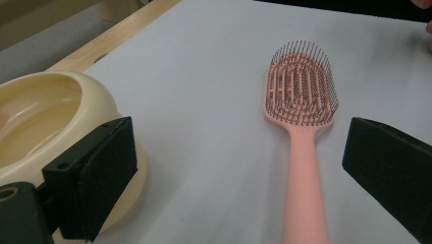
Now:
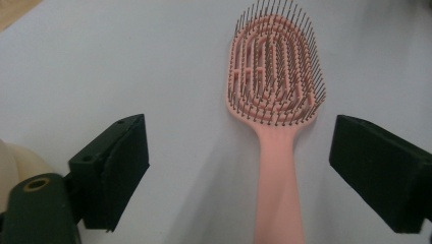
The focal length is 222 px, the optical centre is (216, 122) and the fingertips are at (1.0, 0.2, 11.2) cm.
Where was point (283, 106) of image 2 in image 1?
[307, 113]
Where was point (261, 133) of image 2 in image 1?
[290, 130]
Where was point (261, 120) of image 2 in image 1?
[290, 121]
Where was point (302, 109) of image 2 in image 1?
[321, 116]
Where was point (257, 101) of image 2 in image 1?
[287, 110]
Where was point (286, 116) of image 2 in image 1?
[309, 120]
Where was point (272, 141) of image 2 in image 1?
[299, 136]
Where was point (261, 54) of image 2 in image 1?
[290, 79]
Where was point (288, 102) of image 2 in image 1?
[311, 111]
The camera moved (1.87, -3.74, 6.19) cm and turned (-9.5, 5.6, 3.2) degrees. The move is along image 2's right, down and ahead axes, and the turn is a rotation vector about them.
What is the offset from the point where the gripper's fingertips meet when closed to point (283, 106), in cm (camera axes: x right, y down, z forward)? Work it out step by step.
In image 1: (307, 113)
Lens distortion: small
With the camera's turn undone = (307, 113) rotated by (9.5, -5.6, -3.2) degrees = (283, 72)
Shift in y = 72 − 106 = -34 px
Pixels from centre = 72 − 122 = -50 px
Depth = (focal length × move down − pixels from centre × move ahead) / shift = (222 × (-3.74) − (-50) × 6.19) / (-34) = (-830.28 − (-309.5)) / (-34) = -520.78 / (-34) = 15.3 cm
Right of the camera = (x − centre x) × depth / focal length = (283 − 216) × 15.3 / 222 = 4.6 cm
Down from the camera = (y − centre y) × depth / focal length = (106 − 122) × 15.3 / 222 = -1.1 cm
Offset = (right, down, depth) − fingertips = (4.6, -1.1, 15.3) − (1.0, 0.2, 11.2) = (3.6, -1.3, 4.1) cm
Between the fingers? no
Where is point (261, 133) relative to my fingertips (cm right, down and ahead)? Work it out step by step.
In image 1: (290, 130)
Lens distortion: small
With the camera's turn undone = (290, 130) rotated by (9.5, -5.6, -3.2) degrees = (266, 90)
Shift in y = 90 − 133 = -43 px
Pixels from centre = 90 − 122 = -32 px
Depth = (focal length × move down − pixels from centre × move ahead) / shift = (222 × (-3.74) − (-32) × 6.19) / (-43) = (-830.28 − (-198.08)) / (-43) = -632.2 / (-43) = 14.7 cm
Right of the camera = (x − centre x) × depth / focal length = (261 − 216) × 14.7 / 222 = 3.0 cm
Down from the camera = (y − centre y) × depth / focal length = (133 − 122) × 14.7 / 222 = 0.7 cm
Offset = (right, down, depth) − fingertips = (3.0, 0.7, 14.7) − (1.0, 0.2, 11.2) = (2.0, 0.5, 3.5) cm
Between the fingers? no
